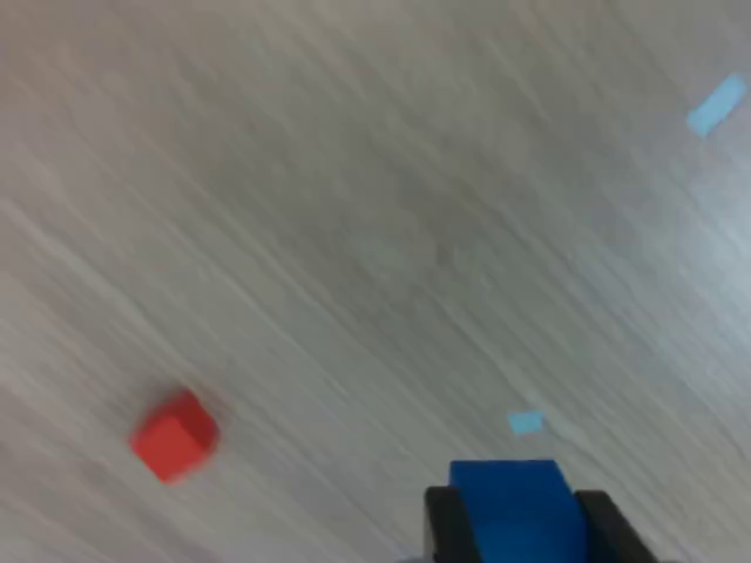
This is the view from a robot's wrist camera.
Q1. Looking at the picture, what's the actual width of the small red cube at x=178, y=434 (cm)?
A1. 3.3 cm wide.

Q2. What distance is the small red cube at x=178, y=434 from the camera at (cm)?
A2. Around 31.0 cm.

